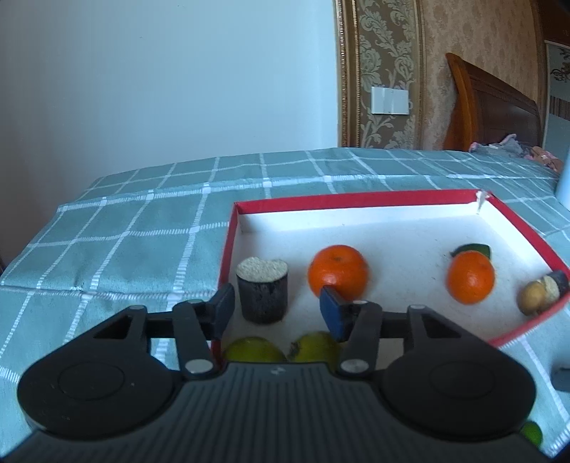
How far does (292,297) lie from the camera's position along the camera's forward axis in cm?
19.6

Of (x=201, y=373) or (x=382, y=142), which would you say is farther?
(x=382, y=142)

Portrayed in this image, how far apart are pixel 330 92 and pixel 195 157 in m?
0.442

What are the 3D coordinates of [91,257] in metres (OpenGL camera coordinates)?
(-0.211, -0.036, -0.247)

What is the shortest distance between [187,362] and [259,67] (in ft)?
2.498

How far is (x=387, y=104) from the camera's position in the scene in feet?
2.489

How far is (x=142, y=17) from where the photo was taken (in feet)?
1.536

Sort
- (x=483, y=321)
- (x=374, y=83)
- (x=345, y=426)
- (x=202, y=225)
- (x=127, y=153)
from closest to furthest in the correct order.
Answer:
(x=345, y=426), (x=483, y=321), (x=202, y=225), (x=127, y=153), (x=374, y=83)

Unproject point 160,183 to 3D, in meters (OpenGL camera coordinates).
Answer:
(-0.203, 0.073, -0.429)

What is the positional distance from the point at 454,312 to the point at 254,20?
0.781 meters

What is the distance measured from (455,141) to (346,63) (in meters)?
0.681

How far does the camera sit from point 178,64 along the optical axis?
1.886 ft

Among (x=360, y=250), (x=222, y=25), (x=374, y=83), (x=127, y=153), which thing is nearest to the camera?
(x=360, y=250)

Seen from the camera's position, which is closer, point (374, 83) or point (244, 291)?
point (244, 291)

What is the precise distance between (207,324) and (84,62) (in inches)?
30.26

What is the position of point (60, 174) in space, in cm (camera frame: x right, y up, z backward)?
(-63.4, 14.8, -57.3)

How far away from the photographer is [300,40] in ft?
2.118

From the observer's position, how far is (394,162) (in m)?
0.481

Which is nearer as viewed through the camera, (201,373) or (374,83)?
(201,373)

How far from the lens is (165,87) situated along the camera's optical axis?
59.3 centimetres

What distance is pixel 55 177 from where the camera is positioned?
1.865 feet

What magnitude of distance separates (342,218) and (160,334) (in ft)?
0.728

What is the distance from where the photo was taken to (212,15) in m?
0.531
